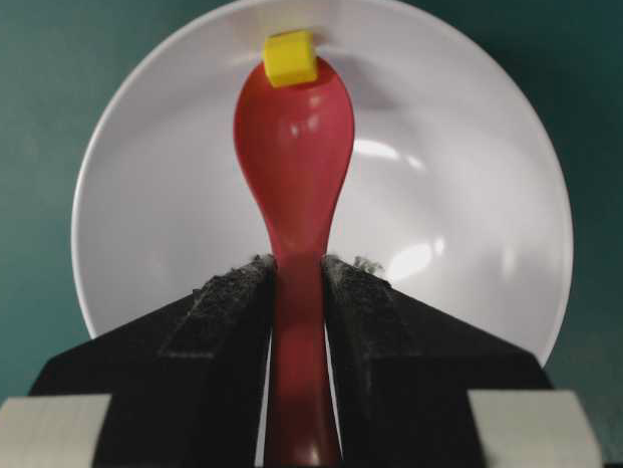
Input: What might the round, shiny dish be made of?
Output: It looks like glazed ceramic, though it could be a glossy plastic.
Input: Need to know how much deeper the surface at x=556, y=137 is than the yellow block at x=290, y=57. Give it in cm. Leave out the unit.
Output: 5.4
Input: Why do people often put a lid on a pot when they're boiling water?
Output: A lid traps heat and steam, so the water boils sooner.
Input: For the surface at x=201, y=34 and the surface at x=569, y=122, whose distance to the camera is larger?
Output: surface at x=569, y=122
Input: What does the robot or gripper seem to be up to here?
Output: Scooping with a spoon
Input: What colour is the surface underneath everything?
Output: Dark green
